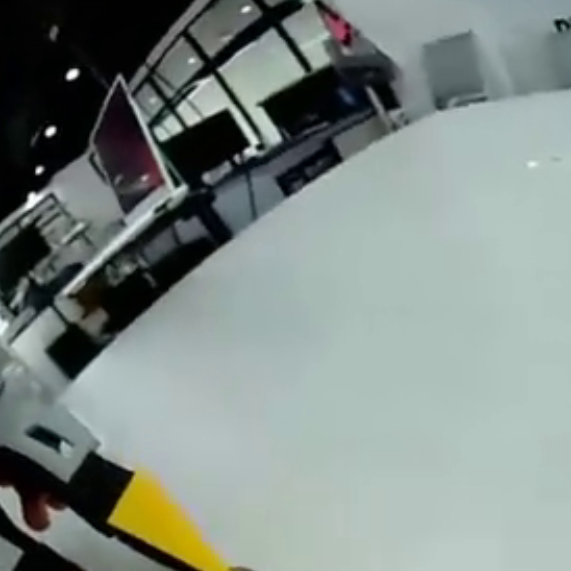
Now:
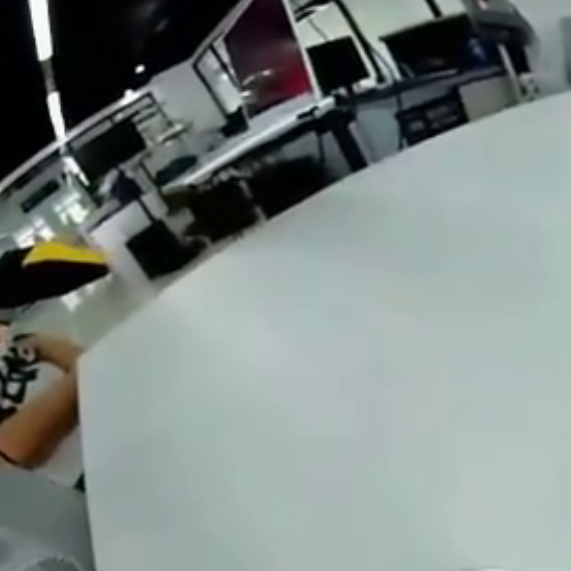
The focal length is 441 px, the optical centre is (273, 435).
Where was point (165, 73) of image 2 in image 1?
[64, 171]
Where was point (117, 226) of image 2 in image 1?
[36, 334]
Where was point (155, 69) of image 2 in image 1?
[53, 169]
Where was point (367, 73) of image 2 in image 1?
[248, 142]
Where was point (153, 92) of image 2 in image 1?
[54, 192]
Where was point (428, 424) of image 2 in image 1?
[219, 465]
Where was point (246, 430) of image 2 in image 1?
hidden
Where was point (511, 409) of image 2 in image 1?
[283, 436]
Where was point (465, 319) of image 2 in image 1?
[263, 369]
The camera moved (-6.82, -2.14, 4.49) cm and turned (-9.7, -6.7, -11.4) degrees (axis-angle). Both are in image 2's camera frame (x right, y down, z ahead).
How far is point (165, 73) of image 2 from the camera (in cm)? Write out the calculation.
Match in image 1: (64, 171)
Lens distortion: too large to triangulate
Depth by eye ≈ 380.6 cm
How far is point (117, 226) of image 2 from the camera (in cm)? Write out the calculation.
Match in image 1: (36, 334)
Lens distortion: too large to triangulate
Depth by eye ≈ 325.1 cm
